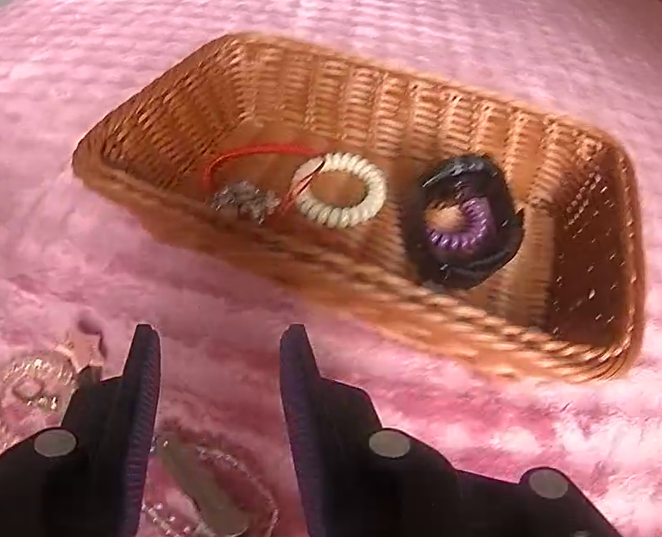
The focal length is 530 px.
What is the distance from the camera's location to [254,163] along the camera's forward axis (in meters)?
0.33

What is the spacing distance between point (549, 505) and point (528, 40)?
1.941ft

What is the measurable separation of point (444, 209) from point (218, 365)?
6.10 inches

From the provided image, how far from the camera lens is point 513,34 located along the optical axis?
558mm

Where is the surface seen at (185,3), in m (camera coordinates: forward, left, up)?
(0.543, 0.160, 0.307)

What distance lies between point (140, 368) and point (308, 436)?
0.04 metres

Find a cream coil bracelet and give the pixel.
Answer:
(342, 191)

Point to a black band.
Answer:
(463, 221)

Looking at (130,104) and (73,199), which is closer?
(130,104)

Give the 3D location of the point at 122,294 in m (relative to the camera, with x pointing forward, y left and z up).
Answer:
(0.260, 0.107, -0.015)

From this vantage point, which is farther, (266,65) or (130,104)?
(266,65)

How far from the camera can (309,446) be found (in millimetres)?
86

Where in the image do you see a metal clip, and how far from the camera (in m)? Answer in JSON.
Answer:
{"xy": [208, 490], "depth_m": 0.194}

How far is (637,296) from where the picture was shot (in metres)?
0.21

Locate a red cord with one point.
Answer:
(255, 151)

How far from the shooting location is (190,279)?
27.2 cm

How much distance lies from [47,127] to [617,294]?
0.39m

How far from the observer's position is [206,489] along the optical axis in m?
0.20

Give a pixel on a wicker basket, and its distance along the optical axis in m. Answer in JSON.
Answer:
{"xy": [596, 260], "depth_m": 0.257}

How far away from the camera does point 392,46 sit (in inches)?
19.27

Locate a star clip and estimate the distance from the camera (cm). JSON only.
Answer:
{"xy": [87, 346], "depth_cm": 23.5}

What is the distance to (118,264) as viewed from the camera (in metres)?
0.27

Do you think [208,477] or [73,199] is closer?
[208,477]
